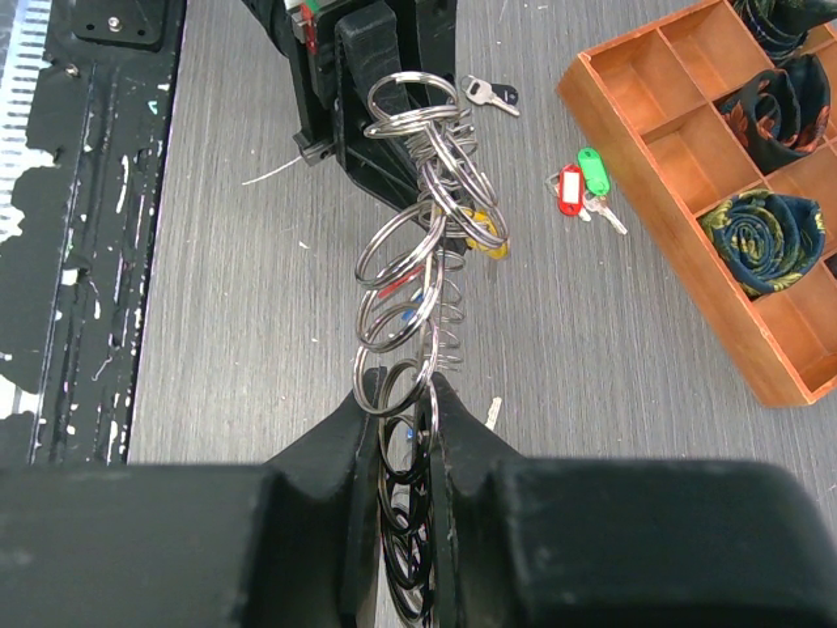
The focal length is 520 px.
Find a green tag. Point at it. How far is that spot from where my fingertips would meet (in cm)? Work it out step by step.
Where the fingertips would meet: at (403, 381), depth ~ 14.9 cm
Green tag: at (591, 169), depth ~ 47.0 cm
Forward = object depth - fingertip depth = 47.0 - 14.9 = 32.1 cm
Right of the fingertips ~ 16.8 cm
Down from the fingertips ~ -15.6 cm
Total distance = sqrt(forward**2 + right**2 + down**2) = sqrt(32.1**2 + 16.8**2 + (-15.6)**2) = 39.4 cm
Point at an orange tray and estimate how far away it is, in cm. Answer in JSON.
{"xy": [615, 124], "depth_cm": 44.3}
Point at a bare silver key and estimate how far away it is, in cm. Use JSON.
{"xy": [491, 92], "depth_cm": 47.3}
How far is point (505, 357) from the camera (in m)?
0.423
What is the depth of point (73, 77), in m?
0.420
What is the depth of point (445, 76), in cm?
22.9
